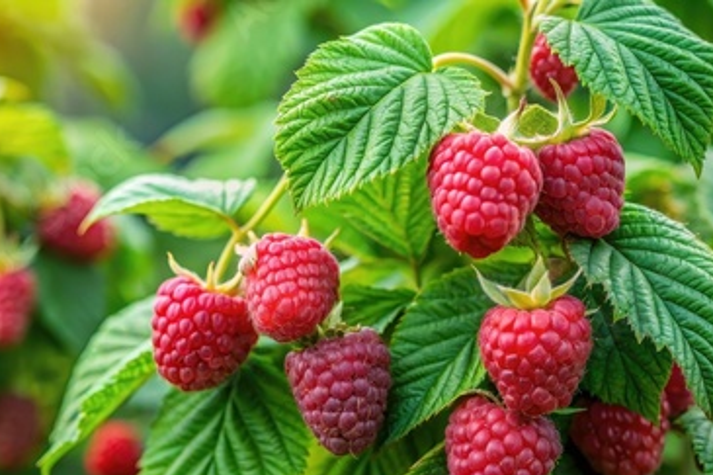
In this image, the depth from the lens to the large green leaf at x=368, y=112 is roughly 34.4cm.
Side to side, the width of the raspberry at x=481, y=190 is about 1.9cm.
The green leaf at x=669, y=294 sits 33.8cm from the camera.
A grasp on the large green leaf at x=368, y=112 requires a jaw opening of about 2.7cm.
